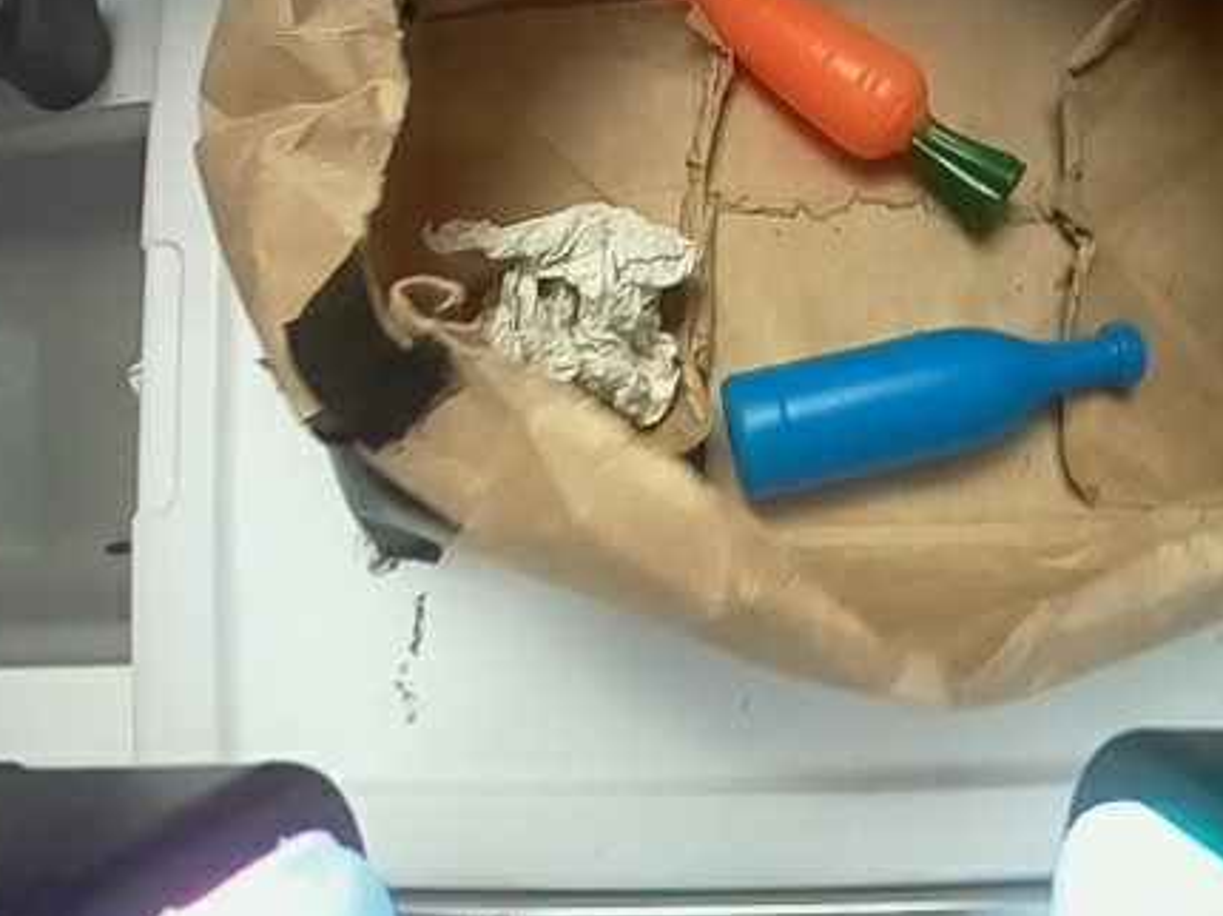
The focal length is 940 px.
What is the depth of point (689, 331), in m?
0.256
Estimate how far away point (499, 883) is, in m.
0.259
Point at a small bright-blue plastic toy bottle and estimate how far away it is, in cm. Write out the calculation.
Position in the image: (937, 393)
Opposite edges: (733, 440), (1143, 349)
Size in the image = sqrt((1143 - 733)**2 + (440 - 349)**2) = 420 px
Physical size ~ 11.0 cm
Distance = focal length * physical size / size in the image = 940 * 11.0 / 420 = 24.6 cm
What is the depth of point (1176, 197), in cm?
26.4
